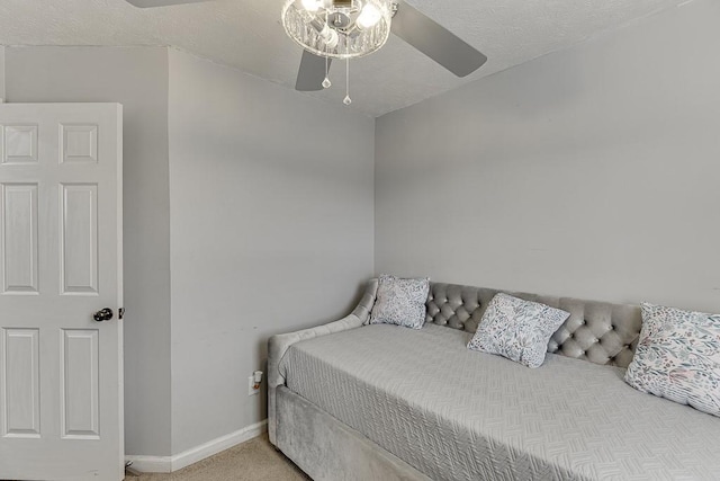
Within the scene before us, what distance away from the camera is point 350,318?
8.53ft

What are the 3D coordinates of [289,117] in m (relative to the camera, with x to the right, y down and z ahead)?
(-0.54, -0.94, 2.56)

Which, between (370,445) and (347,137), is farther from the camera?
(347,137)

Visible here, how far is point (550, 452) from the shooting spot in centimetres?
110

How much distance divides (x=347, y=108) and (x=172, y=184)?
63.0 inches

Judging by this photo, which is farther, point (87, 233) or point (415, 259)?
point (415, 259)

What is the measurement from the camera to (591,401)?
1409 mm

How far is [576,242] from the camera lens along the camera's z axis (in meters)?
2.00

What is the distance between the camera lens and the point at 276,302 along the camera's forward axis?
247 centimetres

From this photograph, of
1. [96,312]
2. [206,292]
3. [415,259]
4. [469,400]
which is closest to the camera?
[469,400]

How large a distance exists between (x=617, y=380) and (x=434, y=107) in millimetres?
2164

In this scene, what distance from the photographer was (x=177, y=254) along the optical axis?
6.53ft

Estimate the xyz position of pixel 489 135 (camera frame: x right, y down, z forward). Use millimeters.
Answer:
(930, -749, 2396)

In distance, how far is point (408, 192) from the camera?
2930mm

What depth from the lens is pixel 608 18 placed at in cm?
173

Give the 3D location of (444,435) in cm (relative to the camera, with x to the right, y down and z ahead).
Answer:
(33, 77, 132)

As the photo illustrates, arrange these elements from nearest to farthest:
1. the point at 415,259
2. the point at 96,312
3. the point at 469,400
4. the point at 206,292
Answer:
1. the point at 469,400
2. the point at 96,312
3. the point at 206,292
4. the point at 415,259

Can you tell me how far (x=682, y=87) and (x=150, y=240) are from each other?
2946 millimetres

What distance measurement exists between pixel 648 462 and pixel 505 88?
2142 mm

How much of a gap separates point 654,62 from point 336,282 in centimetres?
244

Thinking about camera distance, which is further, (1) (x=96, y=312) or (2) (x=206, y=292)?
(2) (x=206, y=292)

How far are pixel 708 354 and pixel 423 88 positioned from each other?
7.28 ft

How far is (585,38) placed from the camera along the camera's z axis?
1.91m
